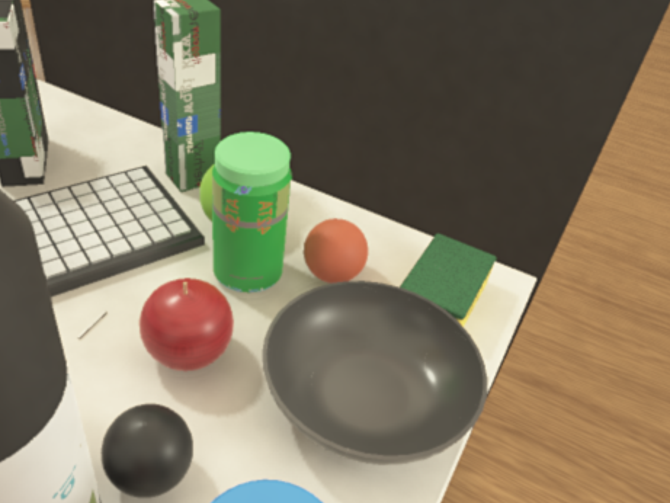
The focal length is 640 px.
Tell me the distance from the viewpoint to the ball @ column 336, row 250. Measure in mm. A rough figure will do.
The camera is 530 mm from the ball @ column 336, row 250.
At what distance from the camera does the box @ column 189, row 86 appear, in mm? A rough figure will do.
Somewhere near 573 mm.
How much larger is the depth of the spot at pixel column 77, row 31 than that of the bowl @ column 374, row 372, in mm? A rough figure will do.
Close to 576 mm.
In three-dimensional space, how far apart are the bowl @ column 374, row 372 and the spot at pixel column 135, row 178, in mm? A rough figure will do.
About 311 mm apart.
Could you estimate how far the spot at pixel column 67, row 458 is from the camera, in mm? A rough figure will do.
Around 284 mm.
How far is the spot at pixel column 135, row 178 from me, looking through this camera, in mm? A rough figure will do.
Depth: 623 mm.
